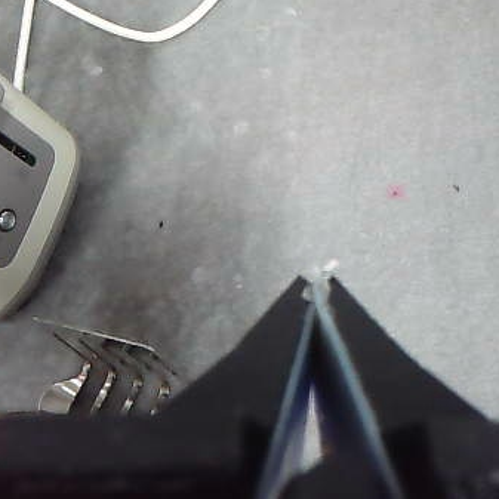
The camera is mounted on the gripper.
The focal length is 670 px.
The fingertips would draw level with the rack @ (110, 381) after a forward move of 21cm.
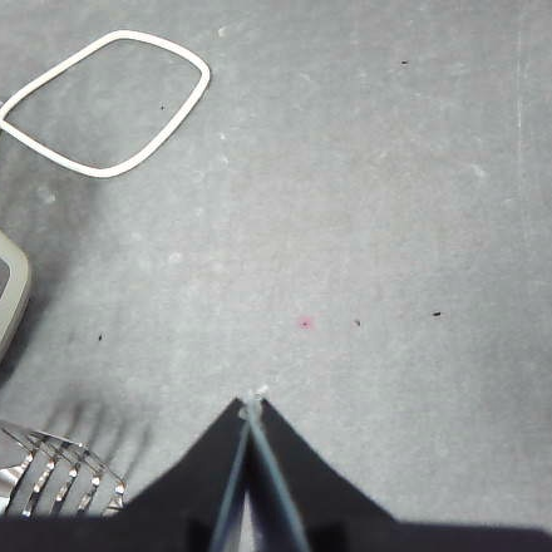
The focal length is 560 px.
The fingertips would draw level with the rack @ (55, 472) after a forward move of 20cm.
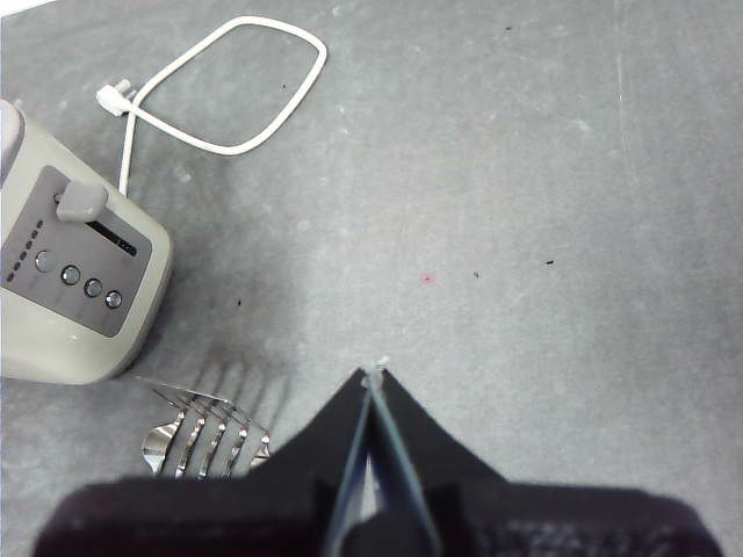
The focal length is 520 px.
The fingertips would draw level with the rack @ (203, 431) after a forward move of 21cm.
